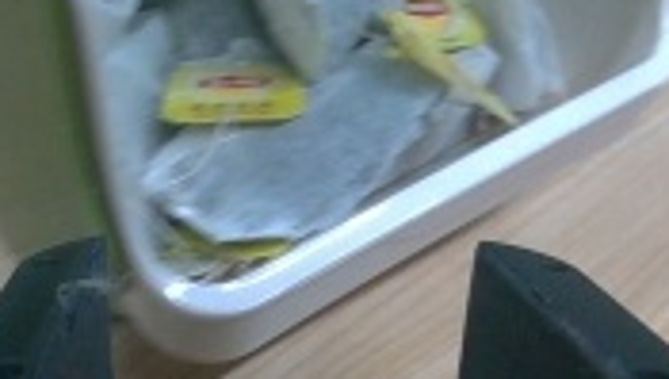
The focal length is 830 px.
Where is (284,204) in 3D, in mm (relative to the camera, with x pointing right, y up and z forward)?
(-10, -3, 156)

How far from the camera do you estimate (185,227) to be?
15.2 cm

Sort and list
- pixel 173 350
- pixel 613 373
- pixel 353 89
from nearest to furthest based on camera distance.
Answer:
1. pixel 613 373
2. pixel 173 350
3. pixel 353 89

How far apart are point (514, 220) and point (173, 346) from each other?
0.126m

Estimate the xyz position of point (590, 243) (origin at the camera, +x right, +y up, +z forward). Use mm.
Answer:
(69, -15, 239)

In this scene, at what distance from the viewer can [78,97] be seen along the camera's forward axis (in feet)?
0.375

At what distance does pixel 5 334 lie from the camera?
77mm

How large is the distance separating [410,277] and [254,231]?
8.1 centimetres

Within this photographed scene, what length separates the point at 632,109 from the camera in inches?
7.21

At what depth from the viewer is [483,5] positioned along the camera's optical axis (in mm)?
213

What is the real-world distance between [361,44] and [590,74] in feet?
0.209

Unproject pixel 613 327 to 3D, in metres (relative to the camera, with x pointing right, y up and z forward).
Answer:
(0.027, -0.014, 0.085)

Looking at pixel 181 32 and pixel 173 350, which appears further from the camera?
pixel 181 32

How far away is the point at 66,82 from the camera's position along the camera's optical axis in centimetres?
11.4

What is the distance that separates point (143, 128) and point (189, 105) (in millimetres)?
10

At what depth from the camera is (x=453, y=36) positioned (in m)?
0.207

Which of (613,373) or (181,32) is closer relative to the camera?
(613,373)

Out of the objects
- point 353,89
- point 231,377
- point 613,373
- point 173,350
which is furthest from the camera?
point 231,377

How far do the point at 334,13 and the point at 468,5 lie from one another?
0.183 feet

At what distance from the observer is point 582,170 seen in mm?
256

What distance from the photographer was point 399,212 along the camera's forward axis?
0.155 m

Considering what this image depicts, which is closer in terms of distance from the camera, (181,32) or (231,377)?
(181,32)

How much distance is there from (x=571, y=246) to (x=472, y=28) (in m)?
0.068
